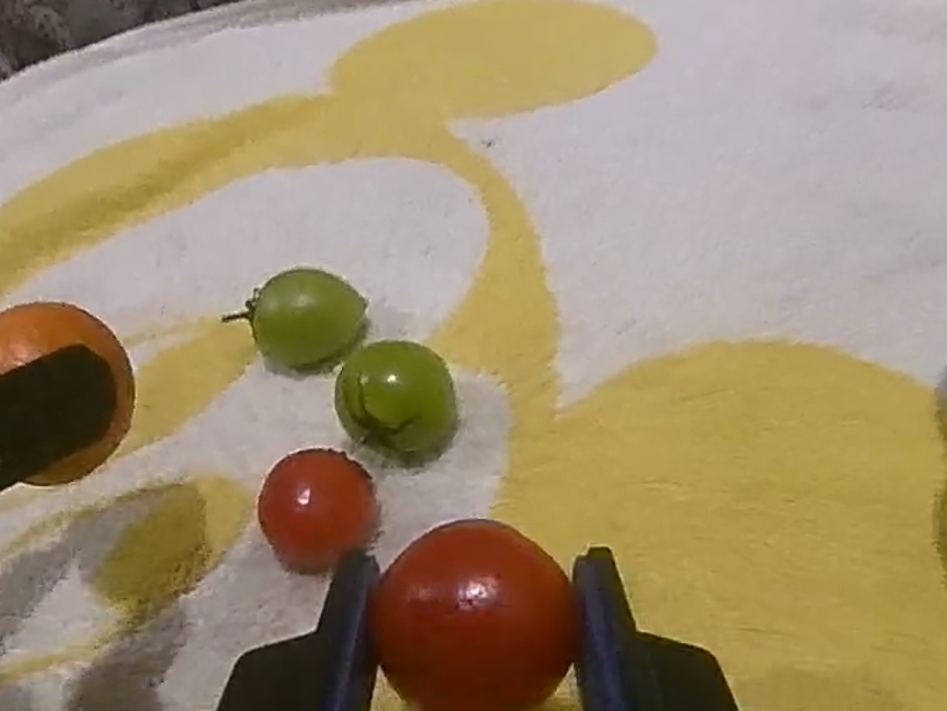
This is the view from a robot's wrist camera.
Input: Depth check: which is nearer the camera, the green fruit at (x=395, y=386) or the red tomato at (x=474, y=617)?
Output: the red tomato
